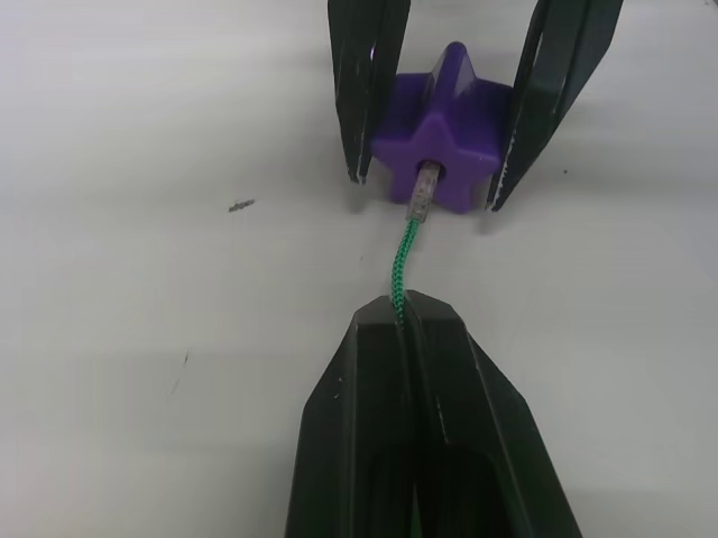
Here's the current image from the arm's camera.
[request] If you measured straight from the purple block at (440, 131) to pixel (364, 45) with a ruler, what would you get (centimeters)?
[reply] About 2.6 centimeters, straight-line.
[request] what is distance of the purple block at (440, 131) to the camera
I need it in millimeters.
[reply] Estimated at 103 millimeters.
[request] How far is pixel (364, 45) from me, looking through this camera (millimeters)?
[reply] Roughly 97 millimeters.
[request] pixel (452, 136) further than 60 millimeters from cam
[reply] Yes.
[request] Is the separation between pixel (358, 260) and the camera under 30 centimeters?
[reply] Yes.
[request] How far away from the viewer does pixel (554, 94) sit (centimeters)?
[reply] 9.6 centimeters, roughly.
